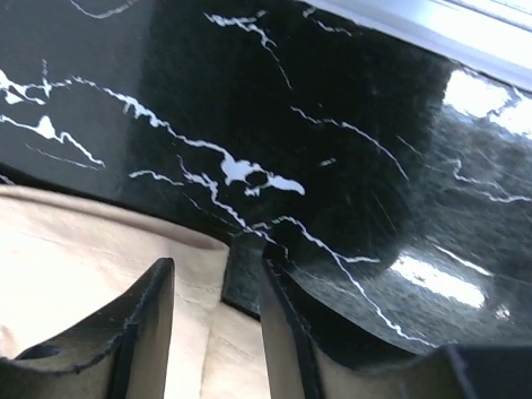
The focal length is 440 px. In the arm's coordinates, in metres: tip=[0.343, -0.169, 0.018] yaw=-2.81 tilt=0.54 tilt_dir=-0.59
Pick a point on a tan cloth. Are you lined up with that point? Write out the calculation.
Tan cloth: pixel (55, 256)
Spot straight below the gripper: (219, 263)
Error right in the picture ≈ -0.070 m
Error up in the picture ≈ -0.009 m
Picture right, in the arm's axes = (cos(yaw), sin(yaw)) = (cos(-2.81), sin(-2.81)) = (-0.946, -0.326)
Picture up, in the arm's axes = (-sin(yaw), cos(yaw)) = (0.326, -0.946)
Move = error right × picture right + error up × picture up = -0.070 × (-0.946, -0.326) + (-0.009) × (0.326, -0.946) = (0.063, 0.031) m
Target = tip + move = (0.343, -0.169) + (0.063, 0.031) = (0.406, -0.138) m
Distance to move = √(0.063² + 0.031²) = 0.070 m
Lined up (within 0.02 m)? 0.070 ≥ 0.02, so no
